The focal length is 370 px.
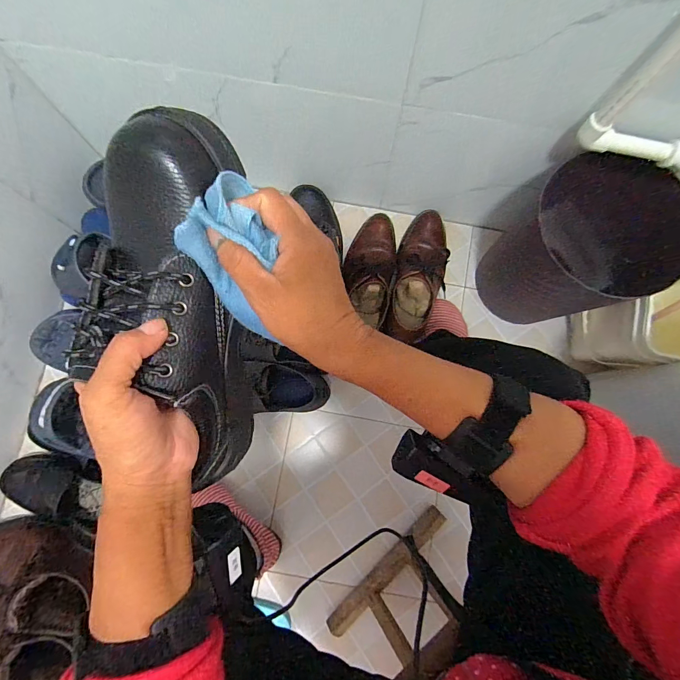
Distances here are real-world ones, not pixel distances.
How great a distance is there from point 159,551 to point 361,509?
55.0 centimetres

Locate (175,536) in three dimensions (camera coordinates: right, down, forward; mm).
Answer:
(-105, 126, 235)

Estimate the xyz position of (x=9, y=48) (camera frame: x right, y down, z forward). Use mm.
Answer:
(-507, -448, 564)

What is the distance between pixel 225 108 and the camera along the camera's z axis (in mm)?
719

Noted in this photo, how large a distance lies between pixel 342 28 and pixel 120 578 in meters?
0.845

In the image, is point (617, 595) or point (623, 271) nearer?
point (617, 595)

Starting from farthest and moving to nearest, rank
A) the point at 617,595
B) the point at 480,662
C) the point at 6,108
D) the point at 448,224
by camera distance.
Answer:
the point at 448,224
the point at 6,108
the point at 480,662
the point at 617,595

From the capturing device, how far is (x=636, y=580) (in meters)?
0.206

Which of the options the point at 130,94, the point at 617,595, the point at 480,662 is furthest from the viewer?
the point at 130,94

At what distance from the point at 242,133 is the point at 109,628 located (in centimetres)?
80.3

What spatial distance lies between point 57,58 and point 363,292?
63.3cm

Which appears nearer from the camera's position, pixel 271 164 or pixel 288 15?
pixel 288 15

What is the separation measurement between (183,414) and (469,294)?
0.689m

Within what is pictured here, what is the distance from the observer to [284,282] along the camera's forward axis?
22.7 cm

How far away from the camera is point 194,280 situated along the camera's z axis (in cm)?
24.3

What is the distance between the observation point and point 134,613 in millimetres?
214

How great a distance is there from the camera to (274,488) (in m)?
0.738

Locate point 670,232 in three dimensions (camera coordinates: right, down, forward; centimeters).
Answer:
(52.2, -16.9, 57.9)

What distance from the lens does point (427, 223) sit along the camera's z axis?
0.781m

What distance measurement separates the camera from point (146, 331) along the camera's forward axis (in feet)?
0.718

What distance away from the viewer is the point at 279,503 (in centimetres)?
73.2

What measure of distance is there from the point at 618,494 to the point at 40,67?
0.925 m
